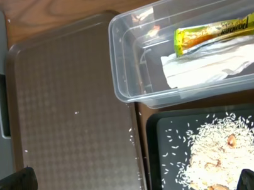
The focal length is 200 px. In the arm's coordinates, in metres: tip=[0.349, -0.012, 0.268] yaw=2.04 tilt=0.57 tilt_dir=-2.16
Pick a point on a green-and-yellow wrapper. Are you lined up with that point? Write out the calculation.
Green-and-yellow wrapper: at (218, 32)
Going straight down, the gripper lands at: (182, 141)
Offset right in the image ~ 0.059 m
Offset up in the image ~ 0.173 m
Image right, in the arm's axes = (cos(yaw), sin(yaw)) = (cos(2.04), sin(2.04)) = (-0.452, 0.892)
Image up, in the arm's axes = (-sin(yaw), cos(yaw)) = (-0.892, -0.452)
Move = offset right * image right + offset up * image up = 0.059 * (-0.452, 0.892) + 0.173 * (-0.892, -0.452) = (-0.181, -0.026) m
New position = tip + move = (0.349, -0.012) + (-0.181, -0.026) = (0.168, -0.038) m
Distance to move = sqrt((-0.181)**2 + (-0.026)**2) = 0.183 m
Lined up (within 0.02 m)? 0.183 >= 0.02, so no
